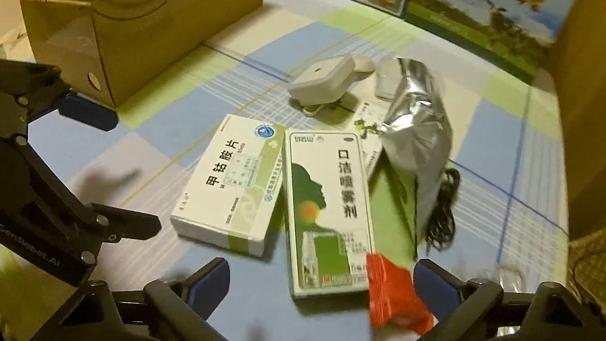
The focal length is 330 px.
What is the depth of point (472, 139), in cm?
36.2
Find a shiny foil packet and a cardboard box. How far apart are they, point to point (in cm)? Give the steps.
Shiny foil packet: at (415, 131), depth ~ 26.1 cm
Cardboard box: at (118, 18), depth ~ 24.7 cm
Gap in the image plane ~ 30.2 cm
Depth gap = 26.1 - 24.7 = 1.4 cm
Straight-line distance = sqrt(gap in the image plane**2 + depth gap**2) = sqrt(30.2**2 + 1.4**2) = 30.2 cm
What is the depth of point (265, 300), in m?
0.21
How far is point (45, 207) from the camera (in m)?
0.10
